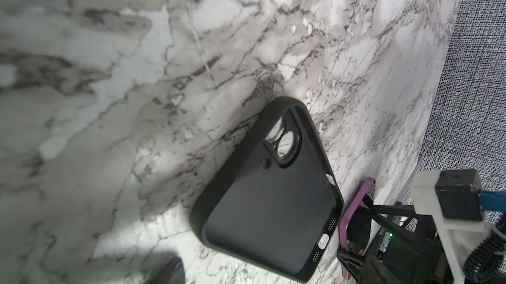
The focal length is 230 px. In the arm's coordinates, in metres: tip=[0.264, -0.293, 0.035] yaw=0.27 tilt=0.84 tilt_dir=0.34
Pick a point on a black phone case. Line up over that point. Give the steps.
Black phone case: pixel (269, 204)
Where the gripper would land: (226, 237)
Offset right in the picture ≈ 0.030 m
Offset up in the picture ≈ 0.000 m
Picture right, in the arm's axes = (cos(yaw), sin(yaw)) = (cos(0.27), sin(0.27)) = (0.964, 0.267)
Picture up, in the arm's axes = (-sin(yaw), cos(yaw)) = (-0.267, 0.964)
Move = offset right × picture right + offset up × picture up = 0.030 × (0.964, 0.267) + 0.000 × (-0.267, 0.964) = (0.029, 0.008) m
Target = tip + move = (0.264, -0.293) + (0.029, 0.008) = (0.293, -0.285) m
Distance to move = √(0.029² + 0.008²) = 0.030 m
Lined up before the move (within 0.02 m)? 0.030 ≥ 0.02, so no
